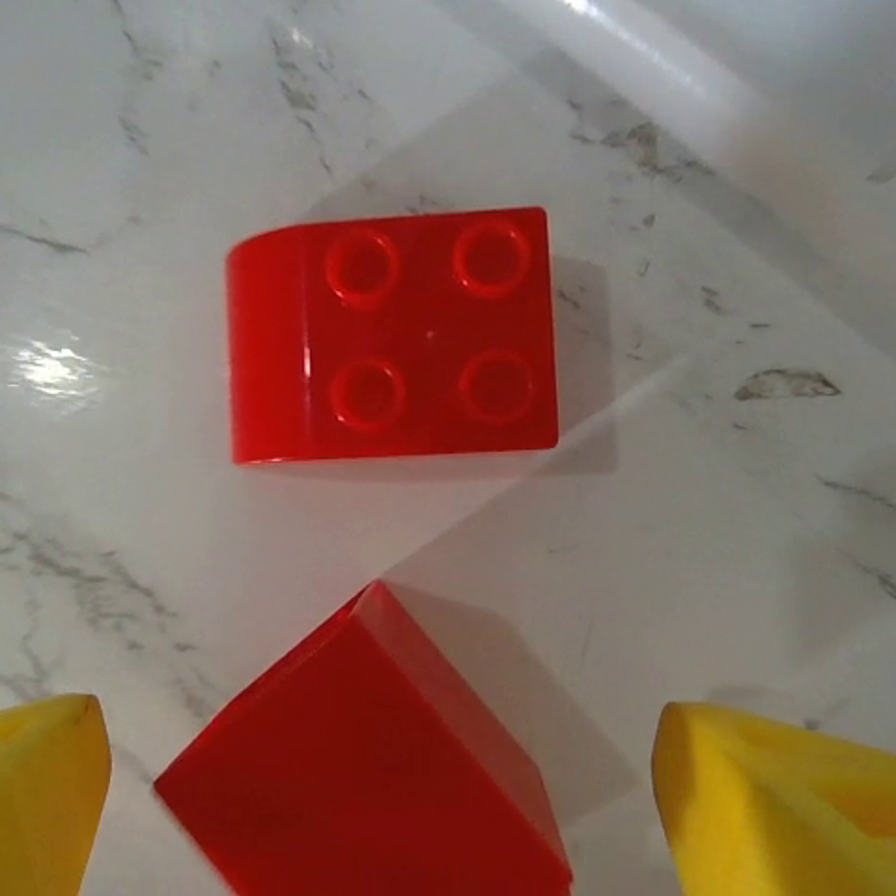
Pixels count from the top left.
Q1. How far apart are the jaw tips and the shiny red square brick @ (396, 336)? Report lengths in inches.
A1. 2.0

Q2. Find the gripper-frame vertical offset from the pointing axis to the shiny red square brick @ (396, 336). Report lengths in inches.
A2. up by 1.8

